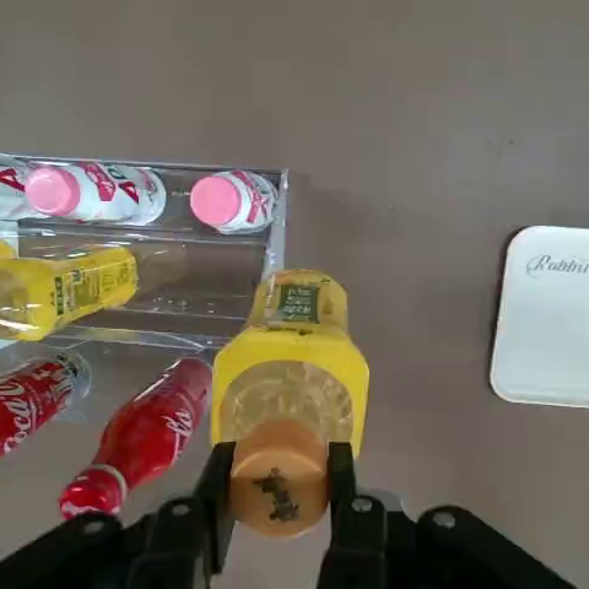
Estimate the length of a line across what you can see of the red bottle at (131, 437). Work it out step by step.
True span ≈ 4.8 cm
Endpoints: (111, 420), (168, 467)
Span in the image = √((168 − 111)² + (467 − 420)²) = 74 px
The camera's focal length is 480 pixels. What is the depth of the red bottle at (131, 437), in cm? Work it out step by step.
Distance = focal length × true span / span in the image = 480 × 4.8 / 74 = 31.1 cm
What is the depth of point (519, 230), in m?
0.567
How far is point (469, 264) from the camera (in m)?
0.578
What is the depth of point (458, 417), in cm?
61.2
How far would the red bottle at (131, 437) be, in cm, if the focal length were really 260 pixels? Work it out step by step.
Distance = focal length × true span / span in the image = 260 × 4.8 / 74 = 16.9 cm
